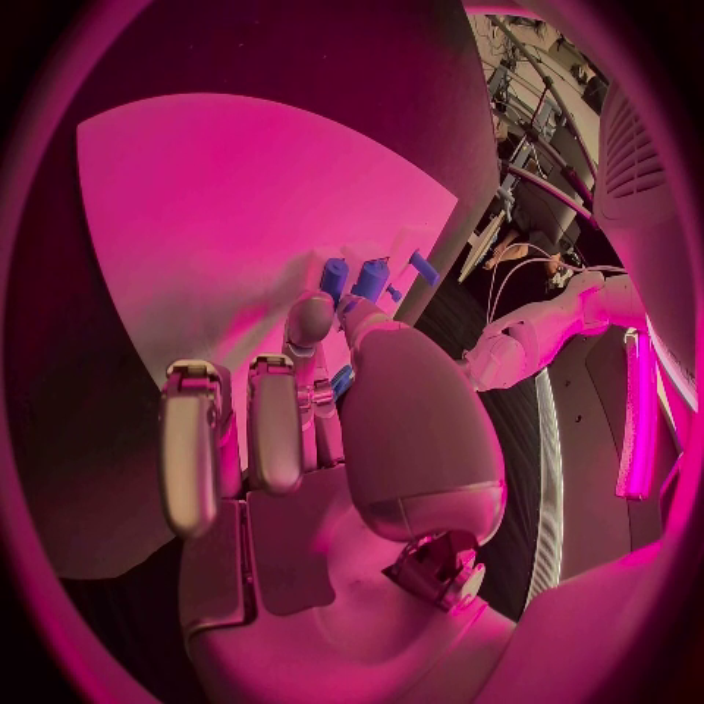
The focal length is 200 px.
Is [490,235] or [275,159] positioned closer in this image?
[275,159]

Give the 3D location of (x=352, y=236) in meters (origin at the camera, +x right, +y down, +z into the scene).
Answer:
(0.005, -0.069, 0.139)

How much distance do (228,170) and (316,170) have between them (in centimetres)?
4.5

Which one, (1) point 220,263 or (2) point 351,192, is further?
(2) point 351,192

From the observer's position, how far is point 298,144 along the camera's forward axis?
2.71 inches

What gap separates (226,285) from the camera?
0.087 metres

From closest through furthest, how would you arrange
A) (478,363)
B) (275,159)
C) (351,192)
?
(275,159), (351,192), (478,363)

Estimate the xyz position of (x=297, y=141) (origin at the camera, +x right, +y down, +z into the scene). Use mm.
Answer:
(-22, -75, 67)

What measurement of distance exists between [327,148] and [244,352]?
0.115 metres

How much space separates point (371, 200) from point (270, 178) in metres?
0.082

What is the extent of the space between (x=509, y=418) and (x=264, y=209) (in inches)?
86.21

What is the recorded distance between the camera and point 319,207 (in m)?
0.101

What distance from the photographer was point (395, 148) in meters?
0.108

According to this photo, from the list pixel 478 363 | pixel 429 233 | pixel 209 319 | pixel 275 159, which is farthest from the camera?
pixel 478 363

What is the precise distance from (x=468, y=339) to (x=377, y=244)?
80.18 inches

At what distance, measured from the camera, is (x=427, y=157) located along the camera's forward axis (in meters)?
0.136

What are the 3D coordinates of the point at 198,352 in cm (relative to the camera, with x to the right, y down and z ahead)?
(-8.6, 0.1, 9.5)

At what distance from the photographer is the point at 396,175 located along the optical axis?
5.01 inches

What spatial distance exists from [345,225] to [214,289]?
9.0 centimetres

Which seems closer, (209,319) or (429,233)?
(209,319)

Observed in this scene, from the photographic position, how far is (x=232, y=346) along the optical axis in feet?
0.379

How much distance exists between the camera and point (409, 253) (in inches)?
9.17

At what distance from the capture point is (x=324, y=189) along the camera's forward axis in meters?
0.096
